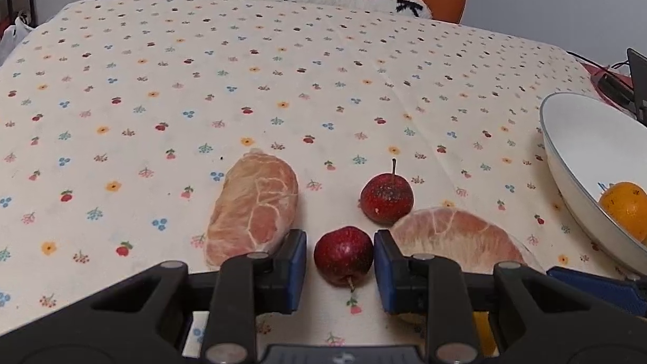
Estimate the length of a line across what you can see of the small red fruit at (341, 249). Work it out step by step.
True size ≈ 2.3 cm
Edge pixels: (333, 230), (355, 281)
Size in pixels = sqrt((355 - 333)^2 + (281 - 230)^2) = 56 px
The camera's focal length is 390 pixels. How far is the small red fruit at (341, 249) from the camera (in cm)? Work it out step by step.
Depth = focal length * true size / size in pixels = 390 * 2.3 / 56 = 16.0 cm
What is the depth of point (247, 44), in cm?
32.3
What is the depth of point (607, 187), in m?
0.261
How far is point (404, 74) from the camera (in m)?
0.339
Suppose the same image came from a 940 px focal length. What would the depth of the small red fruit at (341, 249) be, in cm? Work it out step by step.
Depth = focal length * true size / size in pixels = 940 * 2.3 / 56 = 38.6 cm
